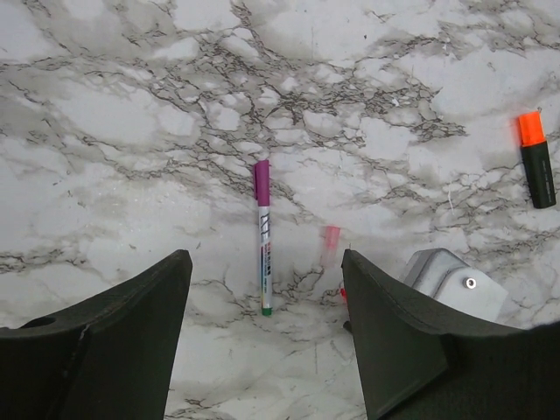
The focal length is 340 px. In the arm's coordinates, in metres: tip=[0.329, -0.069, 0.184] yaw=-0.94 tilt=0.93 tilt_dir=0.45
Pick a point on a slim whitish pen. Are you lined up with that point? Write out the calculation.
Slim whitish pen: pixel (263, 254)
Going straight down, the gripper lands at: (233, 241)
Gap right in the image ≈ 0.026 m
Gap up in the image ≈ -0.012 m
Image right, in the arm's axes = (cos(yaw), sin(yaw)) = (cos(-0.94), sin(-0.94)) = (0.590, -0.808)
Image up, in the arm's axes = (-sin(yaw), cos(yaw)) = (0.808, 0.590)
Move = gap right * image right + gap up * image up = 0.026 * (0.590, -0.808) + (-0.012) * (0.808, 0.590) = (0.006, -0.028) m
Goal = tip + move = (0.329, -0.069) + (0.006, -0.028) = (0.335, -0.097) m
Distance to move = sqrt(0.006^2 + (-0.028)^2) = 0.029 m
Lined up (within 0.02 m)? 0.029 >= 0.02, so no
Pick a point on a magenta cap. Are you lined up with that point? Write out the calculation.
Magenta cap: pixel (261, 179)
Going straight down, the gripper lands at: (233, 241)
Gap right in the image ≈ 0.023 m
Gap up in the image ≈ 0.056 m
Image right, in the arm's axes = (cos(yaw), sin(yaw)) = (cos(-0.94), sin(-0.94)) = (0.590, -0.808)
Image up, in the arm's axes = (-sin(yaw), cos(yaw)) = (0.808, 0.590)
Move = gap right * image right + gap up * image up = 0.023 * (0.590, -0.808) + 0.056 * (0.808, 0.590) = (0.059, 0.014) m
Goal = tip + move = (0.329, -0.069) + (0.059, 0.014) = (0.388, -0.055) m
Distance to move = sqrt(0.059^2 + 0.014^2) = 0.061 m
Lined up (within 0.02 m)? 0.061 >= 0.02, so no
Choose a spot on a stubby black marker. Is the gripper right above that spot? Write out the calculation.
Stubby black marker: pixel (541, 175)
Going straight down, the gripper lands at: (233, 241)
Gap right in the image ≈ 0.336 m
Gap up in the image ≈ 0.069 m
Image right, in the arm's axes = (cos(yaw), sin(yaw)) = (cos(-0.94), sin(-0.94)) = (0.590, -0.808)
Image up, in the arm's axes = (-sin(yaw), cos(yaw)) = (0.808, 0.590)
Move = gap right * image right + gap up * image up = 0.336 * (0.590, -0.808) + 0.069 * (0.808, 0.590) = (0.254, -0.231) m
Goal = tip + move = (0.329, -0.069) + (0.254, -0.231) = (0.583, -0.300) m
Distance to move = sqrt(0.254^2 + (-0.231)^2) = 0.343 m
Lined up (within 0.02 m)? 0.343 >= 0.02, so no
